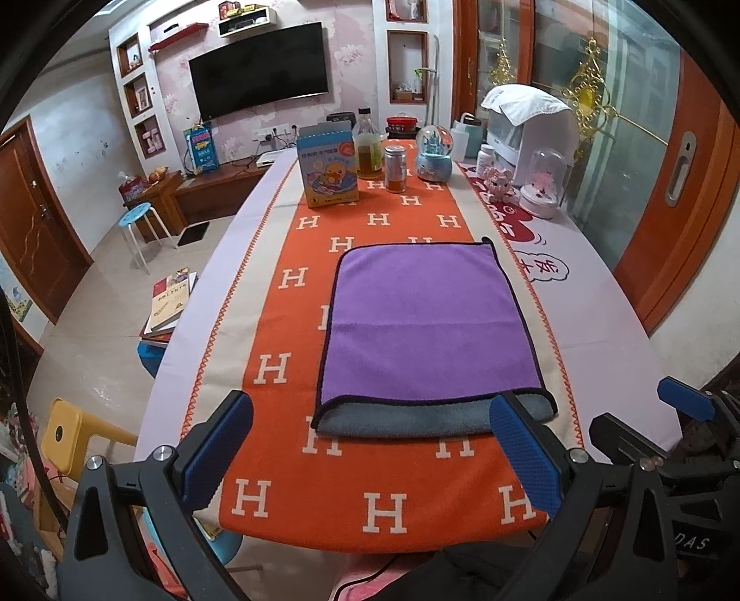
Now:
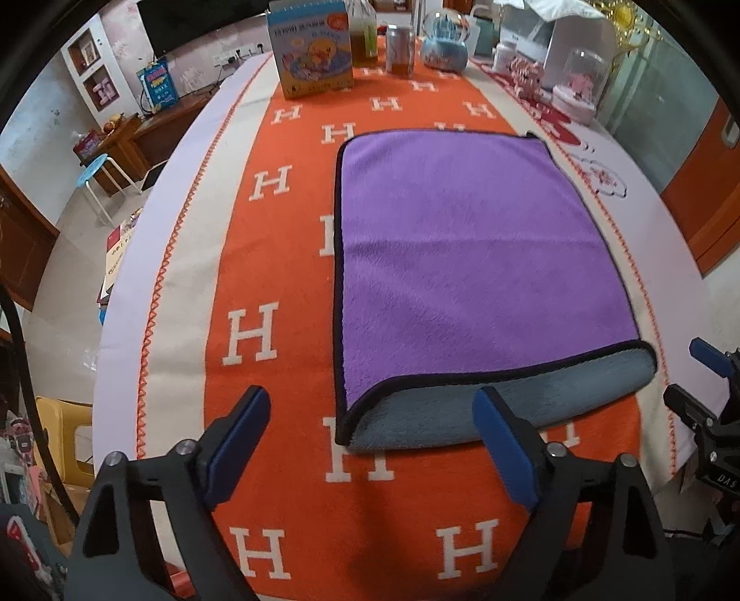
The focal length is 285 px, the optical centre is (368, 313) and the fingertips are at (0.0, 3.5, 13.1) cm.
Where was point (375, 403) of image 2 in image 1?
[332, 407]
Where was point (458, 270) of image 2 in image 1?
[397, 342]
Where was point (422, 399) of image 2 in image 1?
[361, 409]
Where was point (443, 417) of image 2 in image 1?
[372, 421]
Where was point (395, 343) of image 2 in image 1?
[351, 379]
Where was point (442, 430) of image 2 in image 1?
[370, 427]
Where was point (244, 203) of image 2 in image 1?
[275, 289]
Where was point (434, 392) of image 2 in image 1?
[368, 406]
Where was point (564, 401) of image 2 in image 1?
[457, 423]
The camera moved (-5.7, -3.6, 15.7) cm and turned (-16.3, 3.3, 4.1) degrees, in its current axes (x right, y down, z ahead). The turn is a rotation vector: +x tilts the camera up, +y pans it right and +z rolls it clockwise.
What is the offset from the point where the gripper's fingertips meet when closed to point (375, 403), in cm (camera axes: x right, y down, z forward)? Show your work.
Match in image 1: (332, 407)
Lens distortion: small
With the camera's turn undone = (332, 407) rotated by (16.3, -3.3, -4.1) degrees = (321, 326)
Parallax in y = 326 − 403 = -77 px
Pixels from centre = 326 − 313 = 13 px
Depth = (focal length × move down − pixels from centre × move ahead) / parallax = (285 × (-3.6) − 13 × 15.7) / (-77) = (-1026 − 204.1) / (-77) = -1230.1 / (-77) = 16.0 cm
Right of the camera = (x − centre x) × depth / focal length = (375 − 368) × 16.0 / 285 = 0.4 cm
Down from the camera = (y − centre y) × depth / focal length = (403 − 313) × 16.0 / 285 = 5.1 cm
Offset = (right, down, depth) − fingertips = (0.4, 5.1, 16.0) − (0.0, 3.5, 13.1) = (0.4, 1.6, 2.9) cm
Between the fingers? no
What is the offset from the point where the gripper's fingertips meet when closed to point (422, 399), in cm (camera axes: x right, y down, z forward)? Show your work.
Match in image 1: (361, 409)
Lens distortion: small
With the camera's turn undone = (361, 409) rotated by (16.3, -3.3, -4.1) degrees = (349, 326)
Parallax in x = 349 − 422 = -73 px
Pixels from centre = 349 − 368 = -19 px
Depth = (focal length × move right − pixels from centre × move ahead) / parallax = (285 × (-5.7) − (-19) × 15.7) / (-73) = (-1624.5 − (-298.3)) / (-73) = -1326.2 / (-73) = 18.2 cm
Right of the camera ≈ 3.6 cm
Down from the camera ≈ 5.7 cm
Offset = (right, down, depth) − fingertips = (3.6, 5.7, 18.2) − (0.0, 3.5, 13.1) = (3.6, 2.2, 5.1) cm
Between the fingers? no
